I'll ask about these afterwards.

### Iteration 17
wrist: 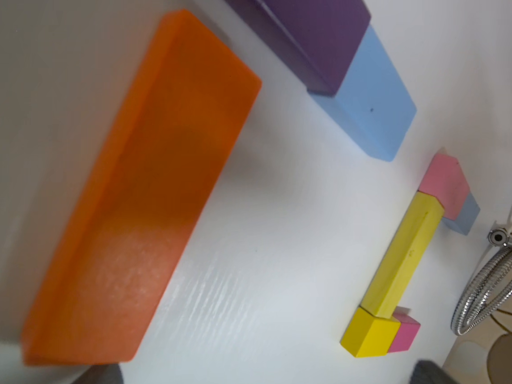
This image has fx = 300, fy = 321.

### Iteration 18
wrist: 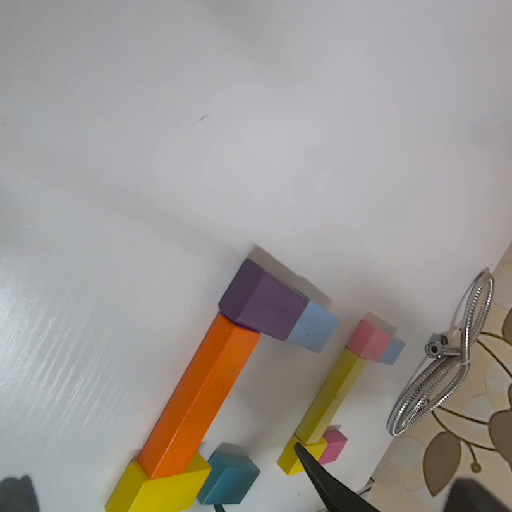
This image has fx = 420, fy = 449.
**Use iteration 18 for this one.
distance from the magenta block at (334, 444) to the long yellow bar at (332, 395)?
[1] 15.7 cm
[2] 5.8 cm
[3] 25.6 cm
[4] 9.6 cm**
4

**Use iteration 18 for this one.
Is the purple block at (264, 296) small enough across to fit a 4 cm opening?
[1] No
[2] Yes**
2

